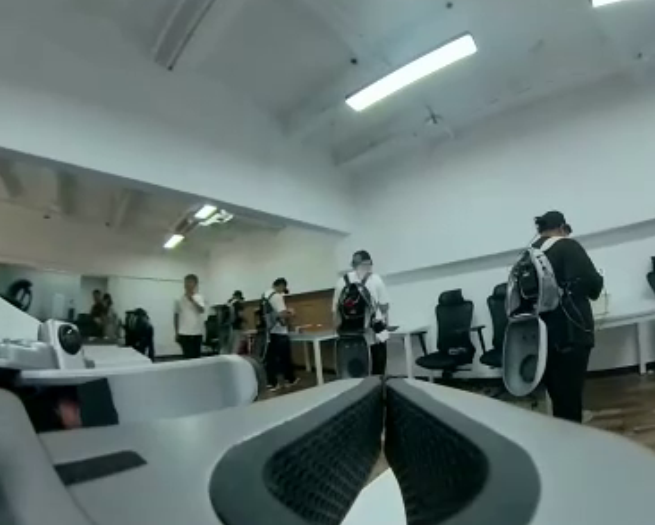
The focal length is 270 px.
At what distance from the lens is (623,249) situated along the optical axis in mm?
1555

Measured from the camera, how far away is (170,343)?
6.181 metres

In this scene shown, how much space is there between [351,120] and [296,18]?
4.504 feet

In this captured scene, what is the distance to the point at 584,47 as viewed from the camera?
4.481 ft

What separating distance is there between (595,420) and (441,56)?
284.1cm

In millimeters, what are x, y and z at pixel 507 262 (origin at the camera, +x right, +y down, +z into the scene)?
(1854, 26, 2408)

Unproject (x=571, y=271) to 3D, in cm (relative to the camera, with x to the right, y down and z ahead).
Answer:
(122.9, 7.0, 102.9)

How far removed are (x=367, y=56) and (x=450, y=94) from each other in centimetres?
98.4

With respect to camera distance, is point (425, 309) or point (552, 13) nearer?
point (552, 13)

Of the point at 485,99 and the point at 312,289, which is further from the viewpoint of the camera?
the point at 312,289

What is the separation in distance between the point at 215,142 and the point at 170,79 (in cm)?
75.4

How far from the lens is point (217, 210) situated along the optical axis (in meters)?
4.298

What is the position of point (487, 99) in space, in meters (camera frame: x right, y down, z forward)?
(1.637, -1.742, 2.224)

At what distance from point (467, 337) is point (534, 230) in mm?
1314

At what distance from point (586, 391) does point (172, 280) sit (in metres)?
7.652

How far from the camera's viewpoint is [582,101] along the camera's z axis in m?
1.696

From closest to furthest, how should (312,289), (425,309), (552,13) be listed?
(552,13), (425,309), (312,289)

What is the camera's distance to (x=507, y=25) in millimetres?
1489

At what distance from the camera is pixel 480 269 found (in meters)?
2.618

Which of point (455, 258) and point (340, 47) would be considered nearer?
point (340, 47)

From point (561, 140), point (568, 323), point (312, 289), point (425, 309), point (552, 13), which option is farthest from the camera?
point (312, 289)

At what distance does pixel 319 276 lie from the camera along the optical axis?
4.298 metres

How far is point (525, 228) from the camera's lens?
223.5cm
